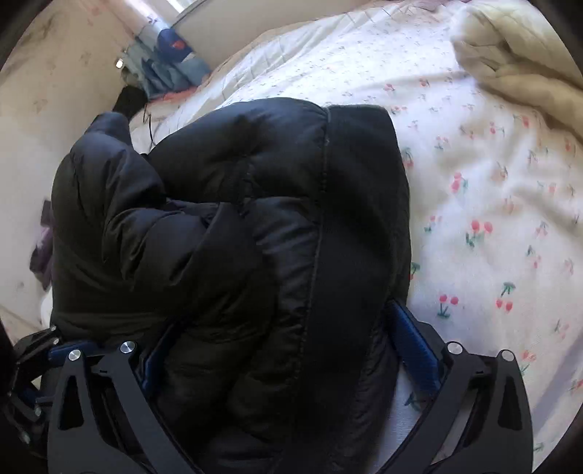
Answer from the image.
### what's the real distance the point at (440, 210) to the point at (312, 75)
43.7cm

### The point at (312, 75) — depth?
40.3cm

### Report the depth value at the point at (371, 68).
31.3cm

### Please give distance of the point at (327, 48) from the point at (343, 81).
30.3cm

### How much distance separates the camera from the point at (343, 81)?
32.4cm

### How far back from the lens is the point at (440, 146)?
16.2cm

